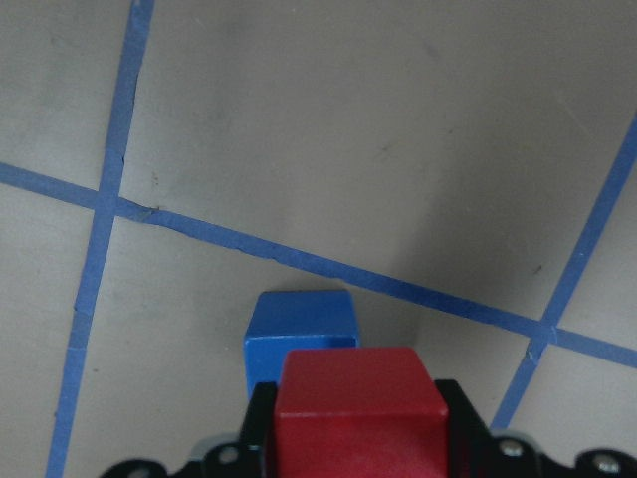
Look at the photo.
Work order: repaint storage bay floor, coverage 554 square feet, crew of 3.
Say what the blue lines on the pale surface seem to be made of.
Adhesive tape
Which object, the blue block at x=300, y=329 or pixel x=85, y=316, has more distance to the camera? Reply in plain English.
Of the blue block at x=300, y=329 and pixel x=85, y=316, the one farther from the camera is pixel x=85, y=316.
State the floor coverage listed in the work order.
The work order lists a coverage of 554 square feet.
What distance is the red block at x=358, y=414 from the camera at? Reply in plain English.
The depth of the red block at x=358, y=414 is 0.131 m.
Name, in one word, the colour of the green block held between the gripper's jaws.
Red
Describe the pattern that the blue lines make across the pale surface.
The lines cross one another to form a grid-like pattern.
